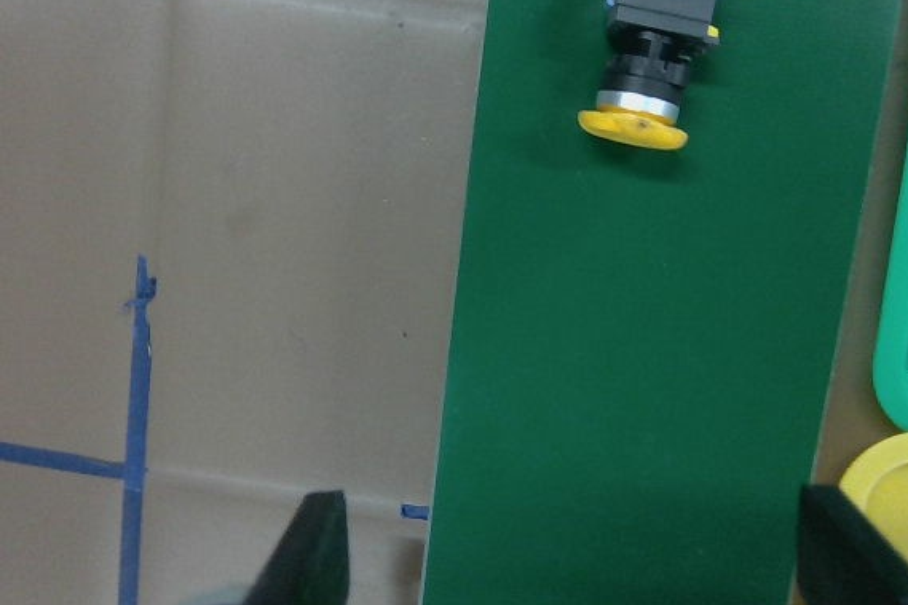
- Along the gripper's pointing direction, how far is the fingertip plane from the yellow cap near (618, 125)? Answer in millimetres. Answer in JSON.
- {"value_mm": 107}
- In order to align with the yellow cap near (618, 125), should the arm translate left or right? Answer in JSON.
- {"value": "right"}
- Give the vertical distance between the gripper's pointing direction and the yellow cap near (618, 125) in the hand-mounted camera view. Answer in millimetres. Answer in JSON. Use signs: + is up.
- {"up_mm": 89}
